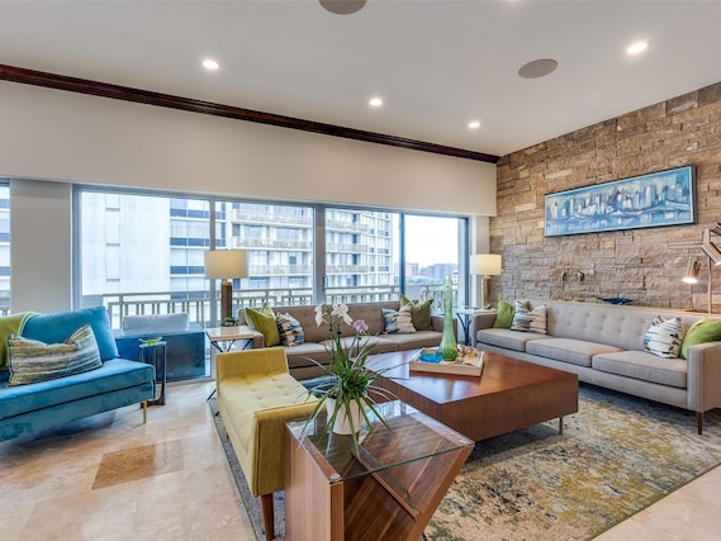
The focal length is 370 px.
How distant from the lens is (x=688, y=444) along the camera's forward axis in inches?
99.7

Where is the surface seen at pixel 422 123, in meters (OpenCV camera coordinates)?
(0.73, -1.74, 4.38)

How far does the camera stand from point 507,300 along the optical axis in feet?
18.3

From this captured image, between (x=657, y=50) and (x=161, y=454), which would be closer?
(x=161, y=454)

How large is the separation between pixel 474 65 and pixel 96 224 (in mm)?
3913

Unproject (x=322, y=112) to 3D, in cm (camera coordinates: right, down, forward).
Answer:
(-42, -173, 404)

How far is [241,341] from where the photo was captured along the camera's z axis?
3737 mm

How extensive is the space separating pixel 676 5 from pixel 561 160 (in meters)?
2.45

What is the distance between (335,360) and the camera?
158cm

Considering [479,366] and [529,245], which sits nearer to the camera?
[479,366]

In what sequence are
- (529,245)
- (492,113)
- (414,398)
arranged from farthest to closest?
(529,245) > (492,113) > (414,398)

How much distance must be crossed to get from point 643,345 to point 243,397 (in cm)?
347

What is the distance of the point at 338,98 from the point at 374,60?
0.76m

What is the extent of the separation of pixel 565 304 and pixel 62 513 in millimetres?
4636

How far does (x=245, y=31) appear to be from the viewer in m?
2.66

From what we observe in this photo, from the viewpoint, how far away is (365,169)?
4.70 m

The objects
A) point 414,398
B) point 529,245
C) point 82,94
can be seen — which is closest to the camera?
point 414,398

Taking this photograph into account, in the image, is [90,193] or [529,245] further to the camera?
[529,245]

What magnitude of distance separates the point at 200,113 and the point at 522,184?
427 centimetres

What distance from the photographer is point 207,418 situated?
3.01 metres

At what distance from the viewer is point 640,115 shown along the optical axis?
3.95 m

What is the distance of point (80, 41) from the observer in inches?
108

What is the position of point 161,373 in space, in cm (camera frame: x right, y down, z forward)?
(-187, 96, 346)
